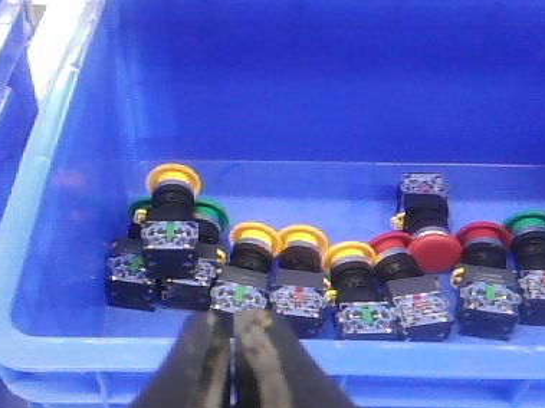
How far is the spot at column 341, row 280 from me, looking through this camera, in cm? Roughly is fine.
48 cm
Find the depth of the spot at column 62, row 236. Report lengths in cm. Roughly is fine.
36 cm
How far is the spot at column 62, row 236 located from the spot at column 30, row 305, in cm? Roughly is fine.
6 cm
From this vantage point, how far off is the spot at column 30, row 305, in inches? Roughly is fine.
12 in
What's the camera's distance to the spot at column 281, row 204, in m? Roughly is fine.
0.56 m
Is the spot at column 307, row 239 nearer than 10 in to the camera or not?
no
